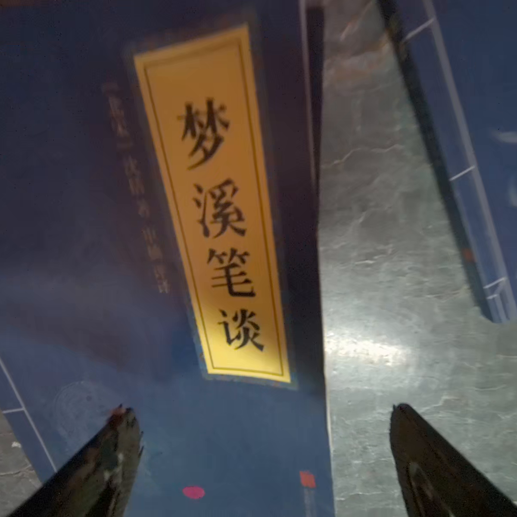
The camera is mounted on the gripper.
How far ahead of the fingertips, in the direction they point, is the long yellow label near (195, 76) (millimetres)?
20
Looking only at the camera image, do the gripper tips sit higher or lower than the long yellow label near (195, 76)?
lower
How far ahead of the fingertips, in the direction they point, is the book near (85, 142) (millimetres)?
24
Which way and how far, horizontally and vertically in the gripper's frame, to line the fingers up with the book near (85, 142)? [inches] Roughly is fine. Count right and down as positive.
[-2, -3]
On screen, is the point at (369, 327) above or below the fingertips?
above
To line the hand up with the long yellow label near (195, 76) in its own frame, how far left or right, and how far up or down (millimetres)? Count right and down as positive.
[-17, -93]
